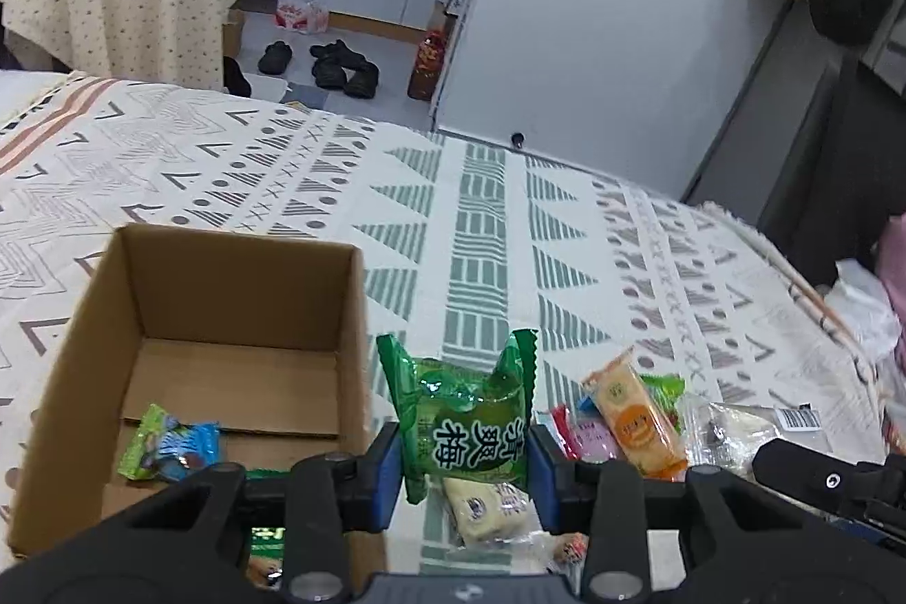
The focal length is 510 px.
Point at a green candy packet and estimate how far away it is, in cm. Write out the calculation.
Pixel: (462, 421)
Opposite edges: (399, 419), (531, 414)
Size in pixels = sqrt((531 - 399)^2 + (419 - 414)^2) = 132 px
Real size ≈ 3.5 cm
Depth = focal length * real size / size in pixels = 510 * 3.5 / 132 = 13.5 cm
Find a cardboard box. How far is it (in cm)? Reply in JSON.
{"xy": [239, 330], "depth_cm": 32.0}
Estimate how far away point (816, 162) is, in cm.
65.3
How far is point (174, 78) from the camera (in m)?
0.764
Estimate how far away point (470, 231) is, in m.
0.536
